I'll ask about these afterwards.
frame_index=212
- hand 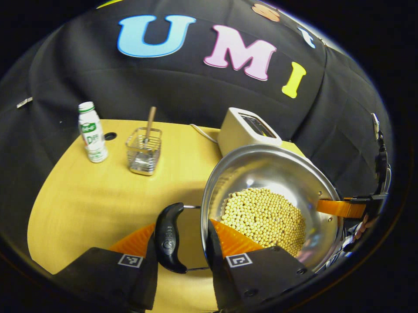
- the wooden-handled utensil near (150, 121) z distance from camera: 349 mm
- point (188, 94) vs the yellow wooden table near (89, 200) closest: the yellow wooden table near (89, 200)
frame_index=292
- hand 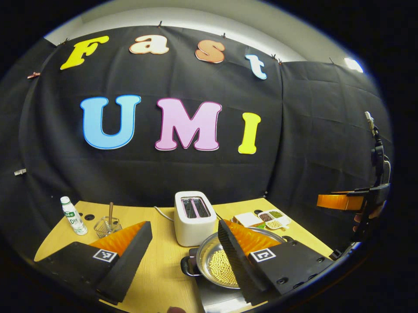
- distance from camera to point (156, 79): 587 mm
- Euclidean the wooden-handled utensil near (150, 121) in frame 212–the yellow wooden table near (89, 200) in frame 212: 286 mm
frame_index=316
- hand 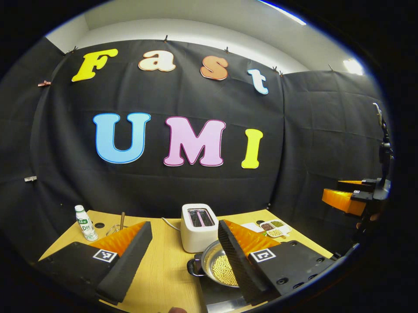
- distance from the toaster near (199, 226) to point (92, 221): 567 mm
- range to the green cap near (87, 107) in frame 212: 213 mm
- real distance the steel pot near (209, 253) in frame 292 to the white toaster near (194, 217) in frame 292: 151 mm
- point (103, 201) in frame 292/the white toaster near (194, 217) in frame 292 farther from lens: point (103, 201) in frame 292
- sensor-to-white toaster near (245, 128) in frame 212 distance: 367 mm
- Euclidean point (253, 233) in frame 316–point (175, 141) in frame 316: 696 mm
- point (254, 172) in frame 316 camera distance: 959 mm
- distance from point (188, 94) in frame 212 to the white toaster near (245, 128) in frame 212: 372 mm
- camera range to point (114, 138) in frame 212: 415 mm
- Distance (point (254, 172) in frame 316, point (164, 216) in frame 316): 697 mm
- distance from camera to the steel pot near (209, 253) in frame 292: 281 mm
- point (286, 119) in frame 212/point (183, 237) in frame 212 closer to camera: point (183, 237) in frame 212
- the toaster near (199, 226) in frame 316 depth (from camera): 442 mm
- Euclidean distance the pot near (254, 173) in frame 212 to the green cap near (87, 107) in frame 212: 402 mm
